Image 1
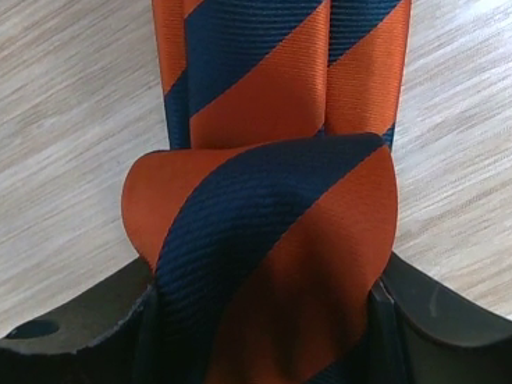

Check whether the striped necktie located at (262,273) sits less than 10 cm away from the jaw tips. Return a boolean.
true
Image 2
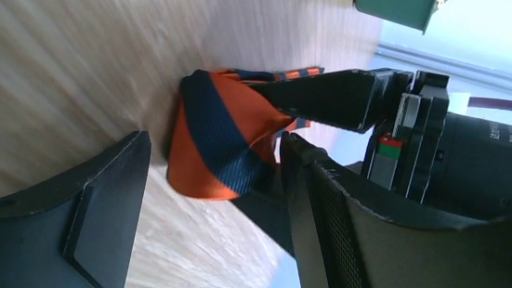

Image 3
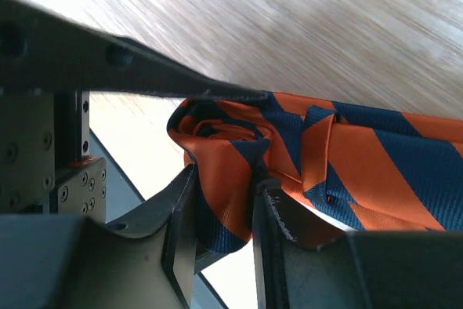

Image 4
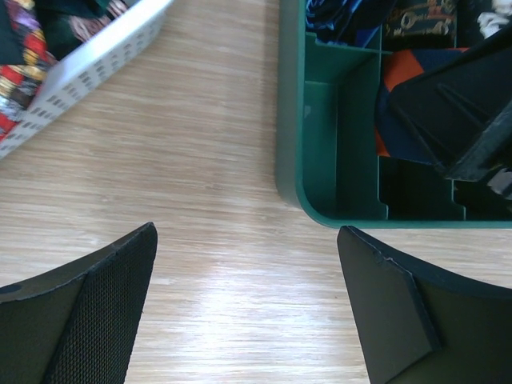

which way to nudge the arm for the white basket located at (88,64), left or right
left
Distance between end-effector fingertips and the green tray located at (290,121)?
around 9.4 cm
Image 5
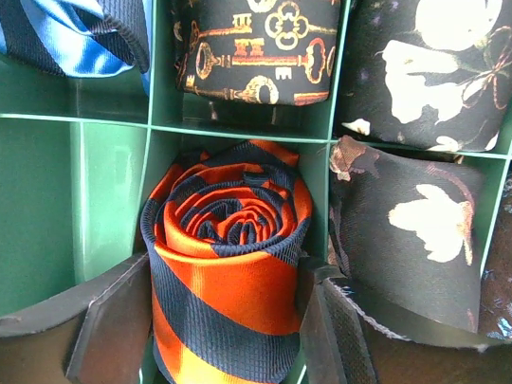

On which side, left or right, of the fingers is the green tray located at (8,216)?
left
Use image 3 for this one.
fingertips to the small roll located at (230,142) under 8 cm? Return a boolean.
true
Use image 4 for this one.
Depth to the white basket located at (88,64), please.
around 15.7 cm
